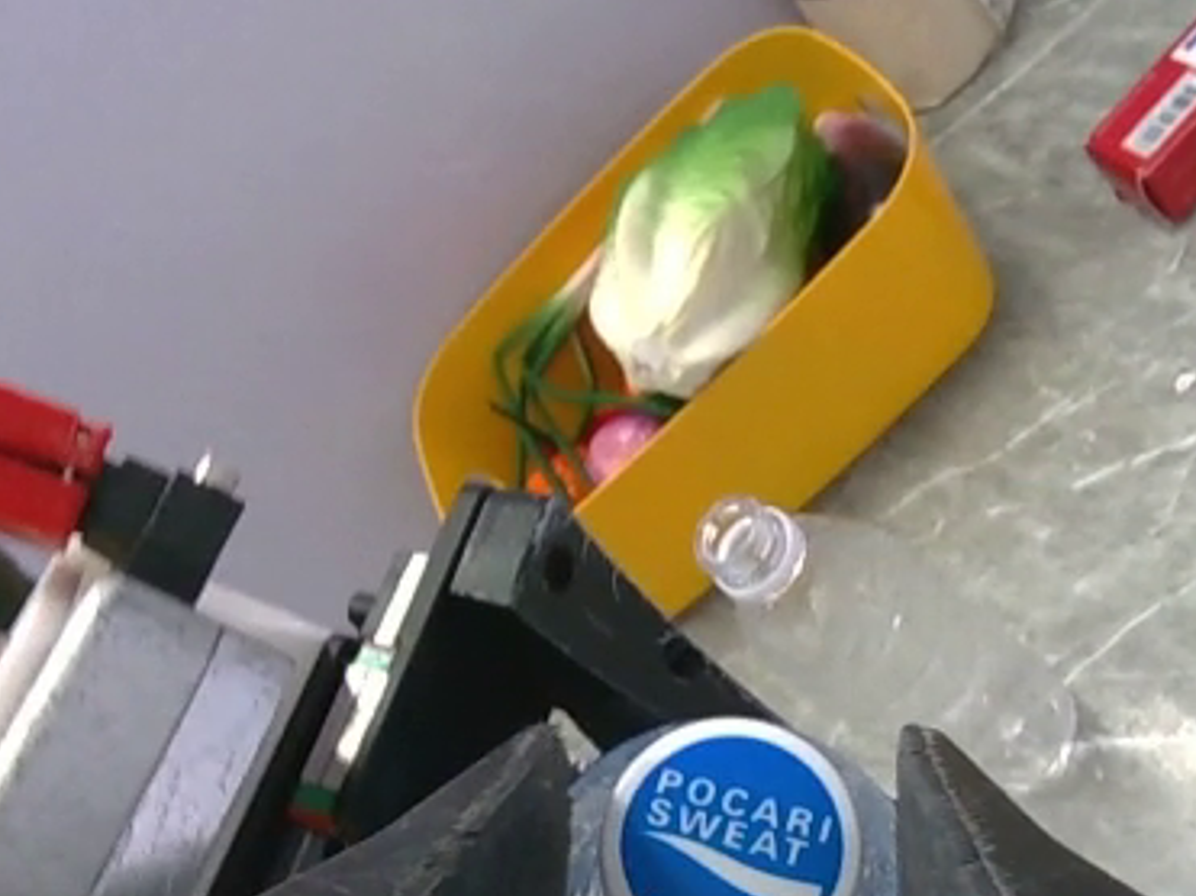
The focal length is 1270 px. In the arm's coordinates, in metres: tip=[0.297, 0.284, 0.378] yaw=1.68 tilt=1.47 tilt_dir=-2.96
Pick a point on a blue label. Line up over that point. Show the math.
Blue label: at (730, 833)
Where the gripper would land: (725, 759)
Offset right in the image ≈ 0.002 m
Offset up in the image ≈ -0.009 m
Image right, in the arm's axes = (cos(yaw), sin(yaw)) = (cos(1.68), sin(1.68)) = (-0.109, 0.994)
Image up, in the arm's axes = (-sin(yaw), cos(yaw)) = (-0.994, -0.109)
Move = offset right × image right + offset up × image up = 0.002 × (-0.109, 0.994) + (-0.009) × (-0.994, -0.109) = (0.009, 0.003) m
Target = tip + move = (0.297, 0.284) + (0.009, 0.003) = (0.306, 0.287) m
Length of the move = √(0.009² + 0.003²) = 0.009 m
Lined up to begin with (within 0.02 m)? 0.009 < 0.02, so yes
